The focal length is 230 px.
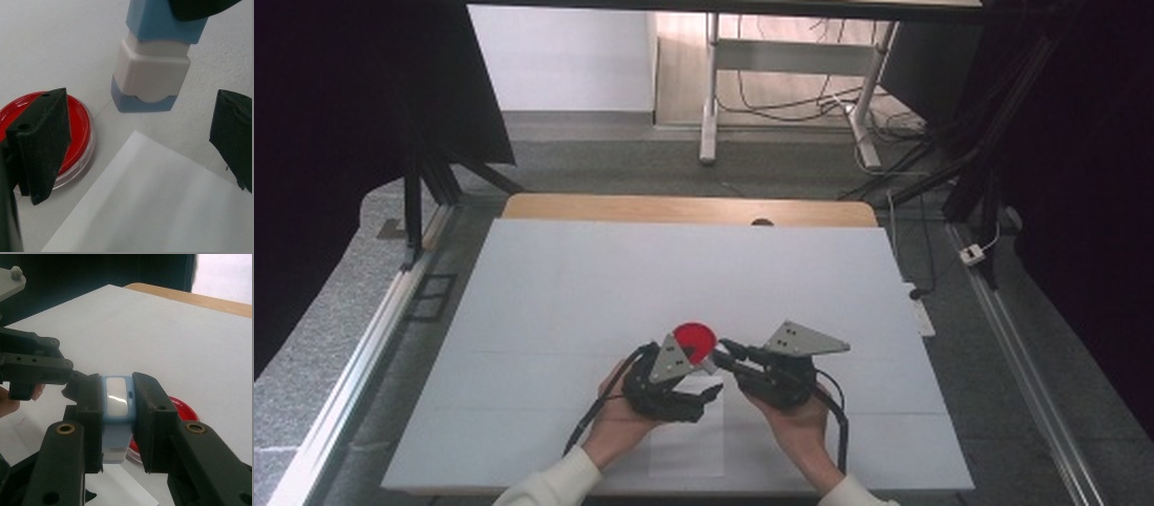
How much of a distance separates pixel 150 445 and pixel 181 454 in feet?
0.04

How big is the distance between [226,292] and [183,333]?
1375mm

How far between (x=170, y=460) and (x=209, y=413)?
18.4 centimetres

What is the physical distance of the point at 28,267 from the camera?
1.02 metres

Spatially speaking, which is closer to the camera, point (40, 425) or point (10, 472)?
point (10, 472)

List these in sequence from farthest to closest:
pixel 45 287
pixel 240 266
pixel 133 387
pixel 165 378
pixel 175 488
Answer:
pixel 240 266
pixel 45 287
pixel 165 378
pixel 133 387
pixel 175 488

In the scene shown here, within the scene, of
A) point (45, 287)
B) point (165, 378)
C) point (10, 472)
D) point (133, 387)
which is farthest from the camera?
point (45, 287)

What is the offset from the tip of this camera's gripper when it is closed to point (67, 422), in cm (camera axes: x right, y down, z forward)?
(-1.2, 0.5, -4.2)

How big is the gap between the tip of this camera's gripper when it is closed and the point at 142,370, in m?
0.20

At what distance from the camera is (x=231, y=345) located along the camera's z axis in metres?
0.34

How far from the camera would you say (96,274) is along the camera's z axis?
1.24 m

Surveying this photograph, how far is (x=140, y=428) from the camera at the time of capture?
3.39 inches

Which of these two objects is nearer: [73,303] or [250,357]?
[250,357]

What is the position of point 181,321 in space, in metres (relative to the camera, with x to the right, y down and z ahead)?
(0.094, -0.101, 0.410)

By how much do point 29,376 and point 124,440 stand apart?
0.08 metres

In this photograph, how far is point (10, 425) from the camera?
0.25 m

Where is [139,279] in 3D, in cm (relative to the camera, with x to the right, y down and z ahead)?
(7.3, -59.0, 135.9)

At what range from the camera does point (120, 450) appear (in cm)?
10.3

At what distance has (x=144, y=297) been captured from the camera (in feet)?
1.67

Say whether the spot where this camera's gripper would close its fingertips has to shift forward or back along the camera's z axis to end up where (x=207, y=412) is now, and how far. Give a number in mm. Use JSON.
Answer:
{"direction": "forward", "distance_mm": 137}

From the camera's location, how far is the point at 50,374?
147 mm

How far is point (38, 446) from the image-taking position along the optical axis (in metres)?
0.23

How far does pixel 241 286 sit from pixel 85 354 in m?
1.46

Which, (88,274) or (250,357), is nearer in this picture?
(250,357)

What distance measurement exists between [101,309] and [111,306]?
0.02 meters

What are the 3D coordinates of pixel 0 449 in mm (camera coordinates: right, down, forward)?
(-131, 73, 222)

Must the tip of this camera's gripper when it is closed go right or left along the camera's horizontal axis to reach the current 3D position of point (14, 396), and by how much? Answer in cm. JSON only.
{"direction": "left", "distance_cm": 7.4}
